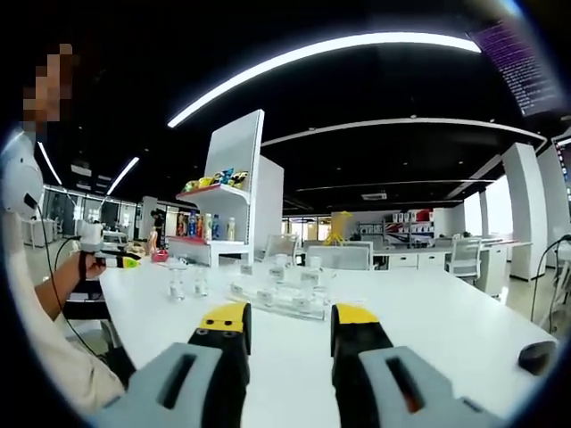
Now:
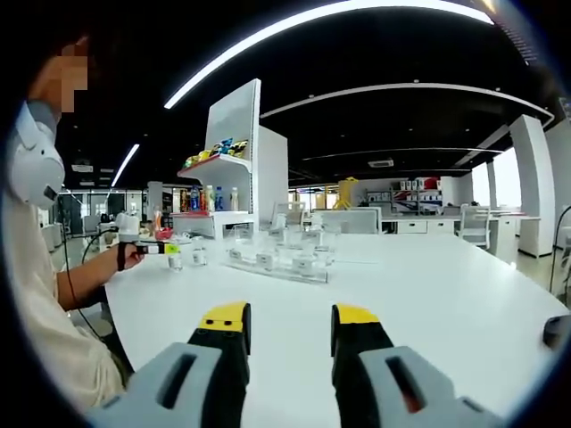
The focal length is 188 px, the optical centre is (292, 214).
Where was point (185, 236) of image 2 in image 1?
[182, 262]
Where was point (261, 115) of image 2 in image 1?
[261, 145]
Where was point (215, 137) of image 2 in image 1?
[216, 166]
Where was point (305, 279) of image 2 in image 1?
[303, 316]
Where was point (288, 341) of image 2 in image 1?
[293, 370]
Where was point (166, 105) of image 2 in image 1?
[169, 123]
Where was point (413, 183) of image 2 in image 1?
[405, 215]
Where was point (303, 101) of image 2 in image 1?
[303, 133]
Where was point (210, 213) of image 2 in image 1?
[207, 241]
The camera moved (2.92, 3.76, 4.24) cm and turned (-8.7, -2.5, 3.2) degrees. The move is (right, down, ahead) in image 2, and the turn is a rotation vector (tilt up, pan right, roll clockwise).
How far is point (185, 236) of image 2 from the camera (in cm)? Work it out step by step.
In image 1: (182, 262)
Lens distortion: too large to triangulate
Depth ≈ 91.7 cm
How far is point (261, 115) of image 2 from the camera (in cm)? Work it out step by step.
In image 1: (261, 145)
Lens distortion: too large to triangulate
Depth ≈ 324.1 cm
